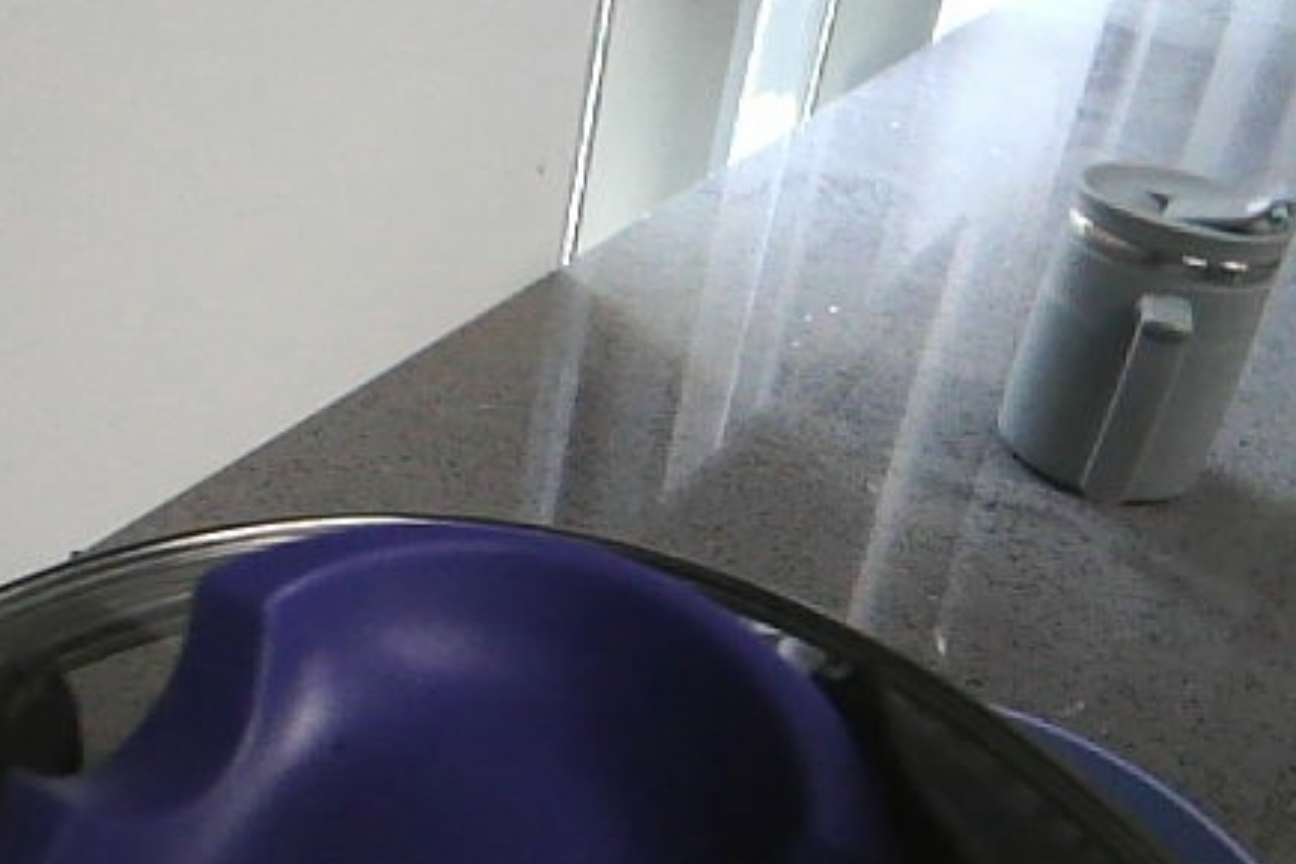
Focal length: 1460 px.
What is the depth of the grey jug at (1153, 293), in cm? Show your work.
True span ≈ 14.1 cm
Edge pixels: (1082, 491), (1196, 178)
Span in pixels = √((1196 - 1082)² + (491 - 178)²) = 333 px
Distance from the camera = focal length · true span / span in pixels = 1460 · 14.1 / 333 = 61.8 cm
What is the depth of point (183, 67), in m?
0.47
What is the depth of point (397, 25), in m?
0.57
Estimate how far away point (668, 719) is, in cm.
9.9
